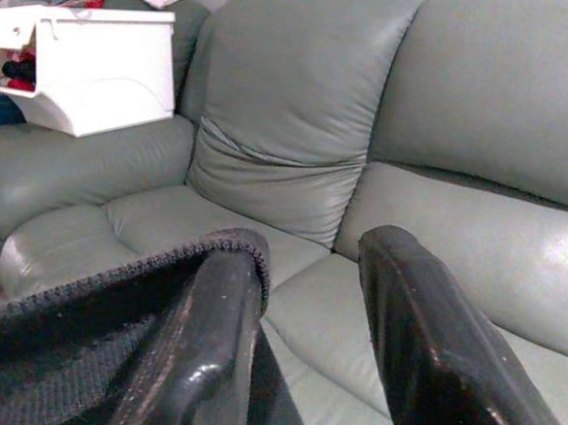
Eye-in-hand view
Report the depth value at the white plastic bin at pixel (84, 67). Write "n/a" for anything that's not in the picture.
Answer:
88.2 cm
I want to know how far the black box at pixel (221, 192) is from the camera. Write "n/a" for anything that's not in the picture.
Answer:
n/a
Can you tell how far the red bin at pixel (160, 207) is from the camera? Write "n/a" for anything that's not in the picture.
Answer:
n/a
